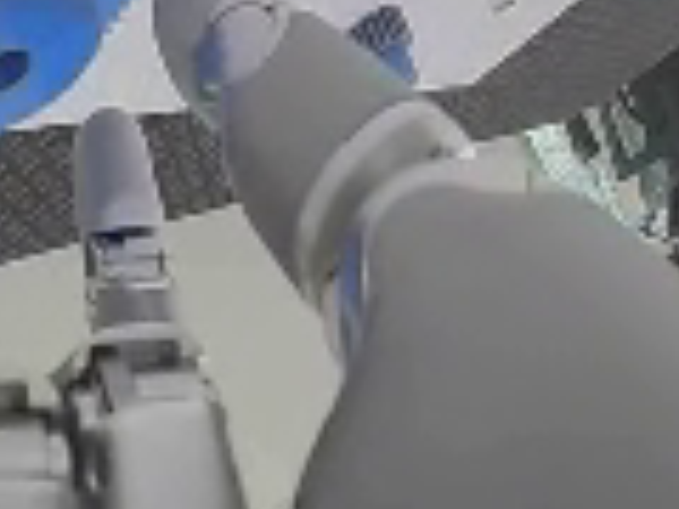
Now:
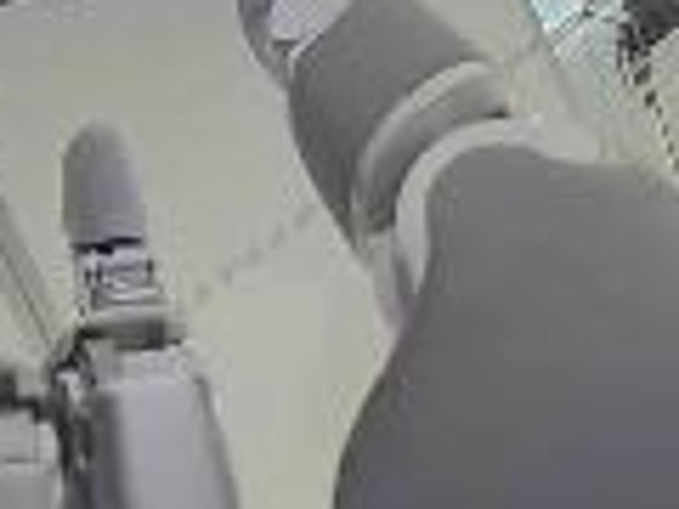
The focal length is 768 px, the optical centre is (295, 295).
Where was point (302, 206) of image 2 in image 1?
hidden
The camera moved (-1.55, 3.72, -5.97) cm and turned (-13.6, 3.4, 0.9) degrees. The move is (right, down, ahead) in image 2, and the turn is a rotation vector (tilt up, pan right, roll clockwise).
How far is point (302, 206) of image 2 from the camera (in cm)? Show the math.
In image 1: hidden, so can't triangulate
Depth by eye ≈ 138.7 cm
